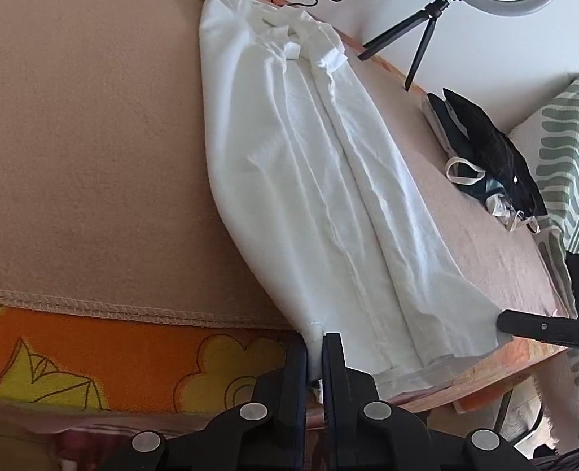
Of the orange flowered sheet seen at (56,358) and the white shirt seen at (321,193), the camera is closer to the orange flowered sheet.
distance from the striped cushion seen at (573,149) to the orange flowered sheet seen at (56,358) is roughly one hundred nine centimetres
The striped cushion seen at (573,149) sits seventy centimetres from the camera.
